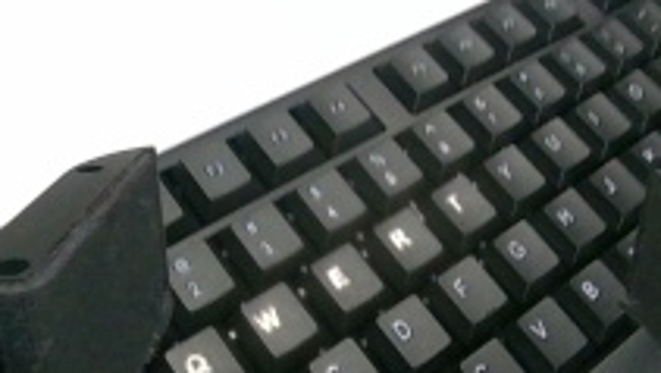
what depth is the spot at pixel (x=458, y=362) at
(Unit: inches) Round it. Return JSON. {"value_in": 6}
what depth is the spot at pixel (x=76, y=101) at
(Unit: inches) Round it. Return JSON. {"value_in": 8}
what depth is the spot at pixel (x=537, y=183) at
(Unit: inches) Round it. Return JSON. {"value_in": 7}
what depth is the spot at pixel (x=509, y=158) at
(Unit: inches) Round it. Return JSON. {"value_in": 7}
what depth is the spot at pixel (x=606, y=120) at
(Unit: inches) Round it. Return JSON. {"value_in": 8}
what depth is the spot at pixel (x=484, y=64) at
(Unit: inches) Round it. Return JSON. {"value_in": 8}
